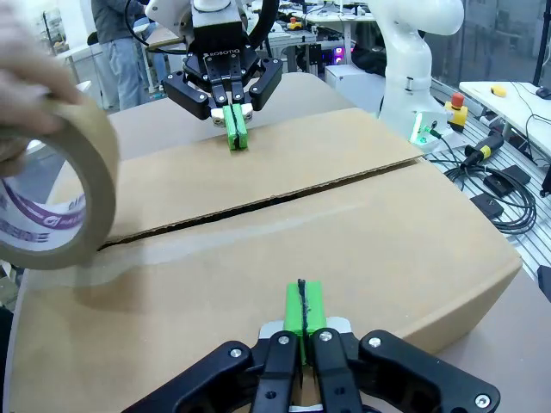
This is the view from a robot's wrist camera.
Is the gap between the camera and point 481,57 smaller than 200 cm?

no

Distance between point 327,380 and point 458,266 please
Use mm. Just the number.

141

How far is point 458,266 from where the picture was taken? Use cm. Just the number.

17.3

